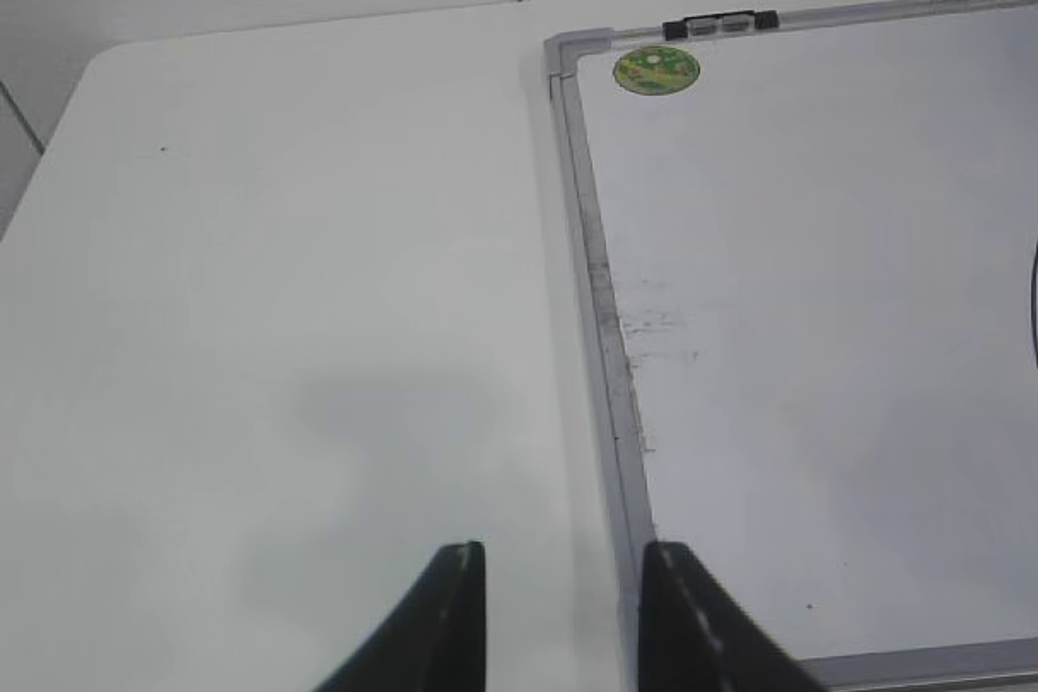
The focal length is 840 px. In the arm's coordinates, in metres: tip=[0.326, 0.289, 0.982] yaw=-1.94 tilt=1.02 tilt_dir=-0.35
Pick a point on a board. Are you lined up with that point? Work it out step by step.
Board: pixel (837, 376)
Going straight down, the gripper lands: below the picture
Error right in the picture ≈ 0.123 m
Error up in the picture ≈ 0.190 m
Picture right, in the arm's axes = (cos(yaw), sin(yaw)) = (cos(-1.94), sin(-1.94)) = (-0.361, -0.933)
Picture up, in the arm's axes = (-sin(yaw), cos(yaw)) = (0.933, -0.361)
Move = error right × picture right + error up × picture up = 0.123 × (-0.361, -0.933) + 0.190 × (0.933, -0.361) = (0.133, -0.183) m
Target = tip + move = (0.326, 0.289) + (0.133, -0.183) = (0.459, 0.106) m
Distance to move = √(0.133² + (-0.183)²) = 0.226 m
Lined up (within 0.02 m)? 0.226 ≥ 0.02, so no
